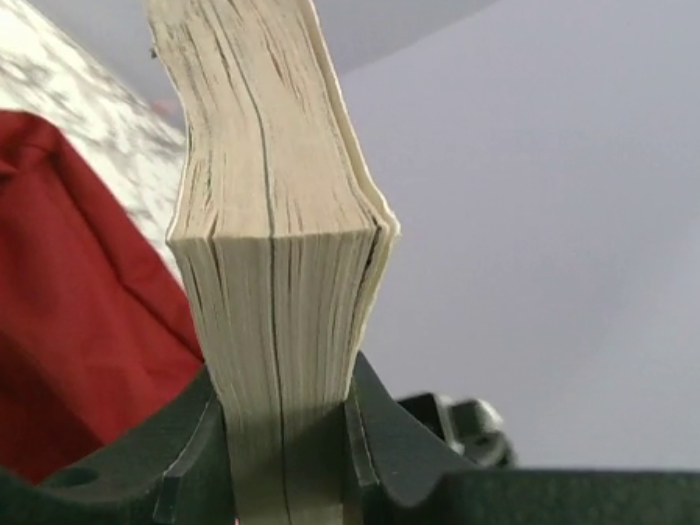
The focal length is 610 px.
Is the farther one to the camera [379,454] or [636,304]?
[636,304]

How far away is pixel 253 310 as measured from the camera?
9.6 centimetres

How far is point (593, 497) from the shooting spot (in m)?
0.032

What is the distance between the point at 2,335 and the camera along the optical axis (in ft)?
0.997

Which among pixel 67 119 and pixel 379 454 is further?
pixel 67 119

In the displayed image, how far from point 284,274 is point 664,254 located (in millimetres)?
747

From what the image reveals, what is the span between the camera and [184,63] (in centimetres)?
11.3

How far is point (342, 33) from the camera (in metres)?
0.830

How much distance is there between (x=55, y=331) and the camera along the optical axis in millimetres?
339

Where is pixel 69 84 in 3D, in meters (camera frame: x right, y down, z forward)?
(-0.294, -0.186, 0.628)

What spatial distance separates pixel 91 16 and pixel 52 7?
42 millimetres

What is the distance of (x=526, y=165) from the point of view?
81.0 cm

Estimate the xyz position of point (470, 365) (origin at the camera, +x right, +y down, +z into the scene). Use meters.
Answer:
(0.150, 0.130, 0.772)

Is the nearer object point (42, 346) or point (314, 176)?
point (314, 176)

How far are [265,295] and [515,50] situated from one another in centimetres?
84.2

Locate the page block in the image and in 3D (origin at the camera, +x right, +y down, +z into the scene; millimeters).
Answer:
[276,295], at (-11, 5, 94)

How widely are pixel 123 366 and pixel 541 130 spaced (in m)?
0.631

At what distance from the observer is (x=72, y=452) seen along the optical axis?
34.6 cm
